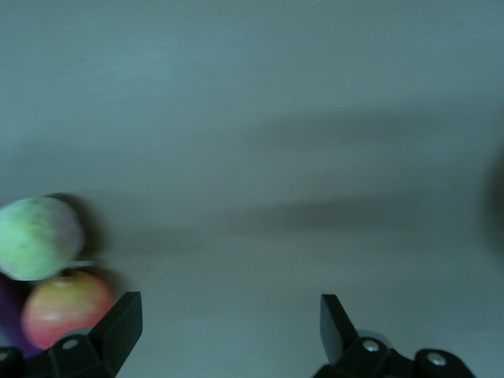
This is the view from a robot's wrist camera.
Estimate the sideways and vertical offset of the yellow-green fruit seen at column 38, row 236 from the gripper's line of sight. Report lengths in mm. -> 183 to the left / 5 up
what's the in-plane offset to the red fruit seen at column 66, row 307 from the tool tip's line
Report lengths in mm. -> 173 to the left / 71 down
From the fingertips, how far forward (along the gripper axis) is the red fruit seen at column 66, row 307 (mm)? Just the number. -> 128
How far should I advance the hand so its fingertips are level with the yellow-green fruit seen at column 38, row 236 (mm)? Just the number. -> 113
